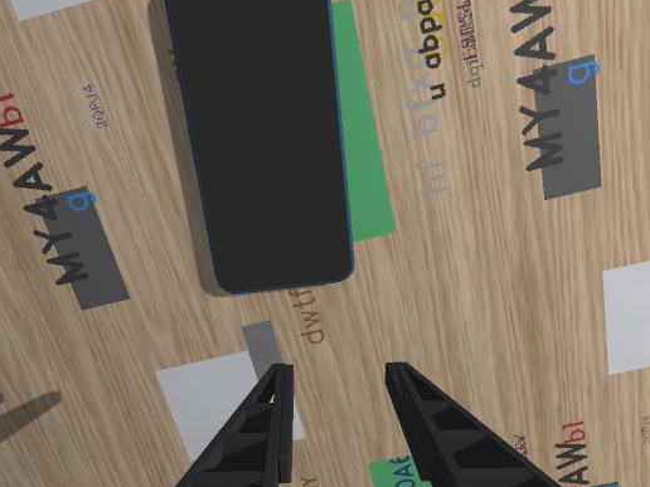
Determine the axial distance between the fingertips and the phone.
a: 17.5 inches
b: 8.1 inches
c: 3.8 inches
c
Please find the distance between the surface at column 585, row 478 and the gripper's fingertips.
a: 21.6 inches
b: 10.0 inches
b
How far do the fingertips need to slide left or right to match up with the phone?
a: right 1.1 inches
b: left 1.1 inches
b
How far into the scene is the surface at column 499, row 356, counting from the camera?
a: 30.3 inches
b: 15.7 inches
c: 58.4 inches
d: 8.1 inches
d
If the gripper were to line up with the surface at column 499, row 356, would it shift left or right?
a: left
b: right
b
